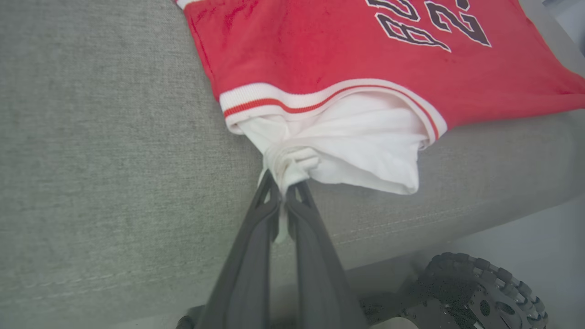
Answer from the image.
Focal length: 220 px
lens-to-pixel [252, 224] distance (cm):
7.2
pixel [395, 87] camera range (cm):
15.4
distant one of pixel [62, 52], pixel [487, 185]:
pixel [487, 185]
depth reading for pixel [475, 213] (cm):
20.4
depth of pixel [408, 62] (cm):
18.3
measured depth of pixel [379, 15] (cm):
19.1
